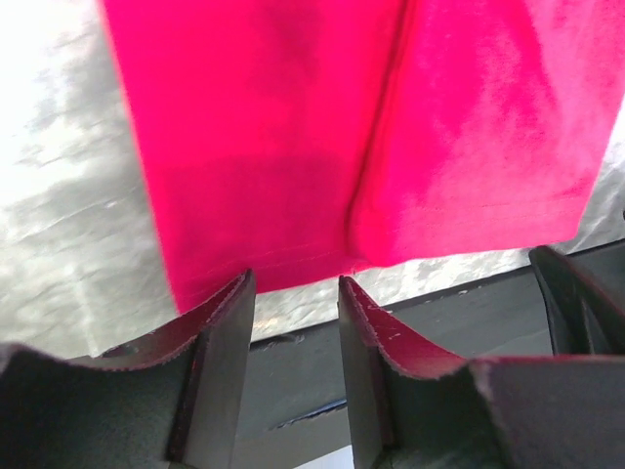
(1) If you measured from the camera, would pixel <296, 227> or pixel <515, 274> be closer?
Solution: pixel <296, 227>
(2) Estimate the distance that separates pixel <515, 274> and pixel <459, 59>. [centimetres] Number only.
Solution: 16
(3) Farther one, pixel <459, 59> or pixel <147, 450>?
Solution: pixel <459, 59>
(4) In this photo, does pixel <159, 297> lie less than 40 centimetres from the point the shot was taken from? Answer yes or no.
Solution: Yes.
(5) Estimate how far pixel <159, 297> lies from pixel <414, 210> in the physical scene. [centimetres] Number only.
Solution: 10
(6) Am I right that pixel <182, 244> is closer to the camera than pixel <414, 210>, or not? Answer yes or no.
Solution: Yes.
